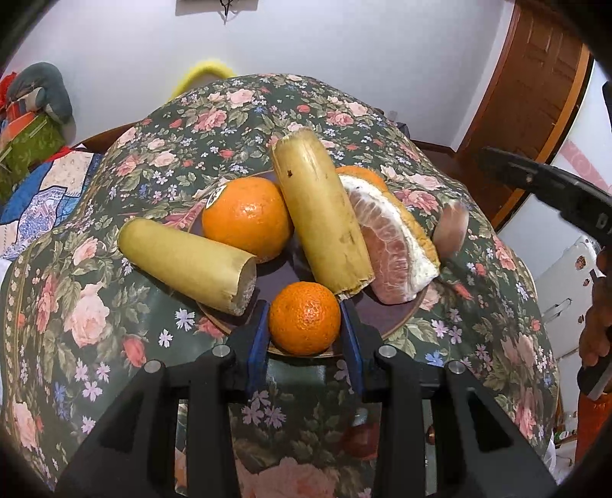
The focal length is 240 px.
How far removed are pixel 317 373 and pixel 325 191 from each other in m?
0.109

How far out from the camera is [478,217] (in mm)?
270

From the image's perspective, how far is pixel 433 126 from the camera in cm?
163.7

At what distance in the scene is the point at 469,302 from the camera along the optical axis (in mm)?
168

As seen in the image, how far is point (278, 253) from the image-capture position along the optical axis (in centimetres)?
15.9

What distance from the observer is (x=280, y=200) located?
0.148m

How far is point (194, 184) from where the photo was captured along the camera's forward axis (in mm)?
267

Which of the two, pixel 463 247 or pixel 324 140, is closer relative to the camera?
pixel 463 247

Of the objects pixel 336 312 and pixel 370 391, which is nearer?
pixel 370 391

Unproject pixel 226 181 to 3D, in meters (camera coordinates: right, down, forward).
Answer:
(-0.094, -0.077, 0.256)

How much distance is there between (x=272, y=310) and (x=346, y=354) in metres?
0.039

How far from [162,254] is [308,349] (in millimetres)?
95

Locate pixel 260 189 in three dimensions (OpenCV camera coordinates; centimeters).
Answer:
(-3.0, -3.7, 14.6)

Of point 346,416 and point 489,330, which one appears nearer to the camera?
point 346,416

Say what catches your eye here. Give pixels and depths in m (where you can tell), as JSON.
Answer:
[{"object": "dark round fruit", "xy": [362, 437], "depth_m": 0.104}, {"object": "dark brown plate", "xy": [386, 320], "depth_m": 0.135}, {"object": "wooden door", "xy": [528, 96]}, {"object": "small mandarin", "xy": [305, 318], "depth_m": 0.098}, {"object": "pomelo wedge", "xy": [390, 245], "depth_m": 0.138}]

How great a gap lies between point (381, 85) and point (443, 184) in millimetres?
1390

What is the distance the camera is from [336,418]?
0.112m

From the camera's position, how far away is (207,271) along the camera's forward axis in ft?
0.354
